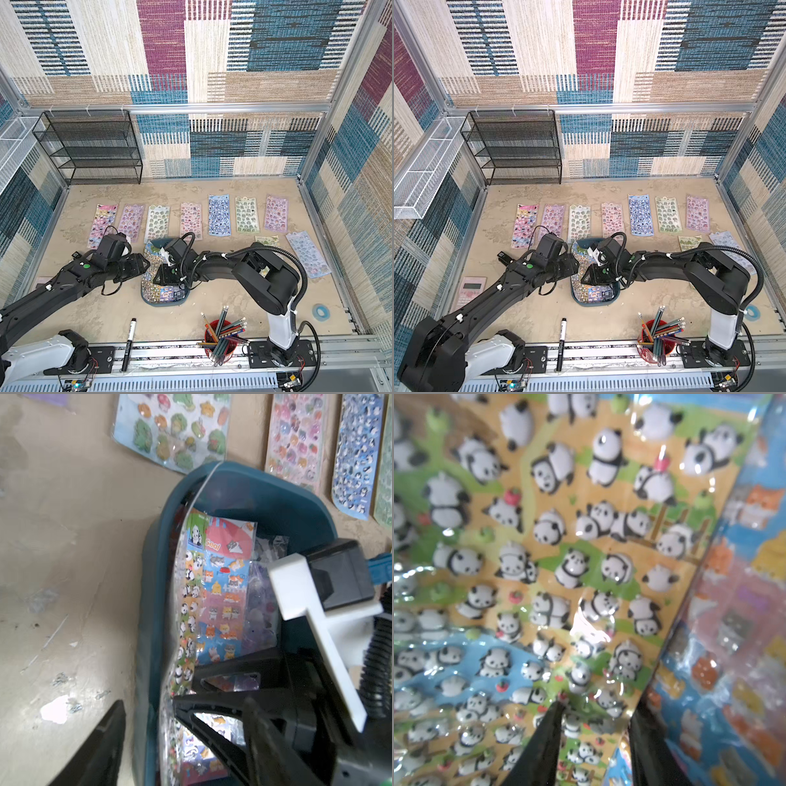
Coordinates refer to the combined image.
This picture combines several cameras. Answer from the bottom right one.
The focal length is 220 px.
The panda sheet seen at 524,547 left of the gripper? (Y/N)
Y
